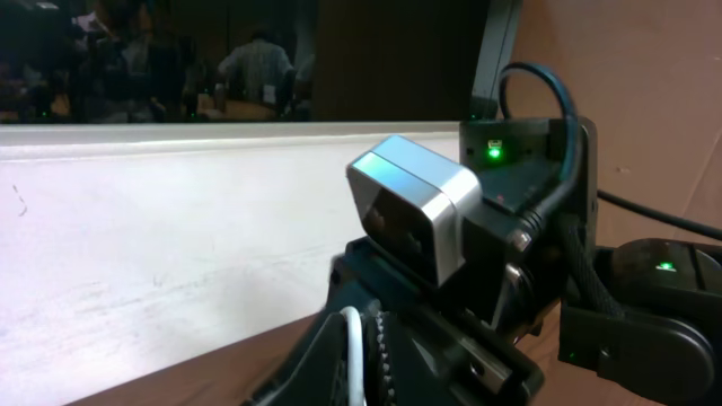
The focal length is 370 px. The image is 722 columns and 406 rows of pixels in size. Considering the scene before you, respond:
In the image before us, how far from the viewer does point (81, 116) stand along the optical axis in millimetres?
480

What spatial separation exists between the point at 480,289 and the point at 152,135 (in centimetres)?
47.8

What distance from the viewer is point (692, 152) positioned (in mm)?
631

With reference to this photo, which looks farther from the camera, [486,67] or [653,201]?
[486,67]

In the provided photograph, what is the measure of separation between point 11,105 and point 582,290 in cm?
61.1

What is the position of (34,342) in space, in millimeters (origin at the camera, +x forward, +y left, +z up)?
(457, 415, -175)

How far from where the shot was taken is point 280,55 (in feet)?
2.012

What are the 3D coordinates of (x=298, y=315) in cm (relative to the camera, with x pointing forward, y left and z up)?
(72.3, 12.9, -22.0)

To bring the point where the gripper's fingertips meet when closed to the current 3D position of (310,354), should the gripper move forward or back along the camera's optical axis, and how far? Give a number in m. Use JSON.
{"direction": "back", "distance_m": 0.023}

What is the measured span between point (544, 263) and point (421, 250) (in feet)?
0.328

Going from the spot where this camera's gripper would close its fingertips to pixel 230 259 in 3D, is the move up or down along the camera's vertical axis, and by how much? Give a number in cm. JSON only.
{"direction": "down", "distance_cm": 5.7}

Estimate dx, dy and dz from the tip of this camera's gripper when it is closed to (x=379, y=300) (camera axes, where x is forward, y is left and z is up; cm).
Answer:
(5.7, -0.8, -0.6)

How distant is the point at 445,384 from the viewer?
131mm

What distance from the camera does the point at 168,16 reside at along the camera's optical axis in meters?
0.506

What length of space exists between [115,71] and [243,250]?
309mm

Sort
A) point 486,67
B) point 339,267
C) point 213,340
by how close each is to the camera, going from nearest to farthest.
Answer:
point 339,267 → point 213,340 → point 486,67

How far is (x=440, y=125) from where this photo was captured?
32.00 inches

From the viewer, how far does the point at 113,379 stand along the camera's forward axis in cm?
53.8

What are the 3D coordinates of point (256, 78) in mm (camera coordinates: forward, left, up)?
(602, 177, 207)

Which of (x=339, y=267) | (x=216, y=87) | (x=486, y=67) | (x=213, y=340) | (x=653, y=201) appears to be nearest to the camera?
(x=339, y=267)

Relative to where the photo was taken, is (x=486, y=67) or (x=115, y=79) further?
(x=486, y=67)

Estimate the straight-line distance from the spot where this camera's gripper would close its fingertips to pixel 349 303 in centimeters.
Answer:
6.0

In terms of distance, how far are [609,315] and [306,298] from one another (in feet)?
2.028

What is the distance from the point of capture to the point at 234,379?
1.898 ft

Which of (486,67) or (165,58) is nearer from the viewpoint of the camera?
(165,58)

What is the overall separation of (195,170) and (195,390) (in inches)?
13.12

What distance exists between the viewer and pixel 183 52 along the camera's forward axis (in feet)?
1.736
